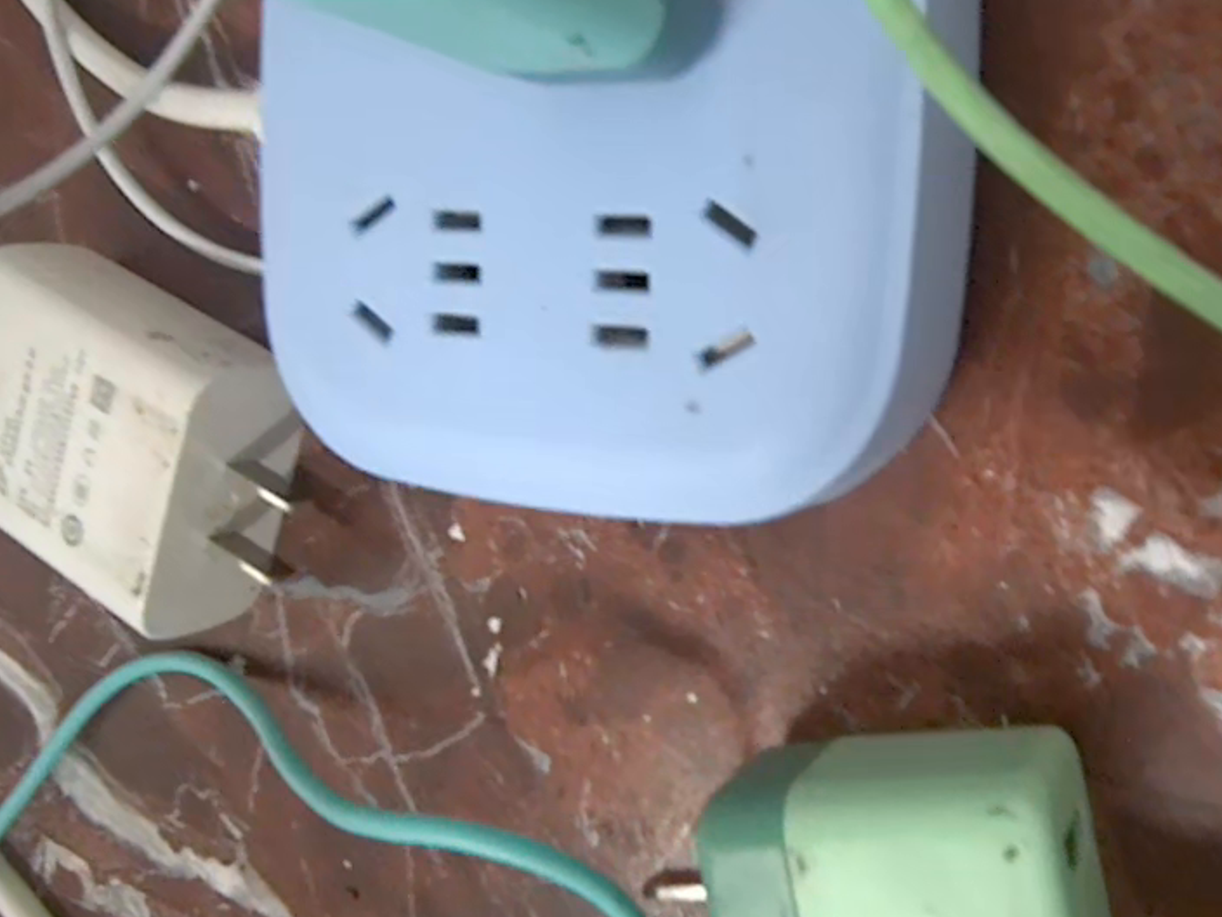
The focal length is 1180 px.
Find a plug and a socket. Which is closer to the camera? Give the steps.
Plug: pixel (124, 433), depth ≈ 19.2 cm
Socket: pixel (610, 296), depth ≈ 14.6 cm
Compare the depths: 14.6 < 19.2
Closer to the camera: socket
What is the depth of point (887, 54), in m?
0.13
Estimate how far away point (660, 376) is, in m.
0.14
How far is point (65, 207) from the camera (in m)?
0.24
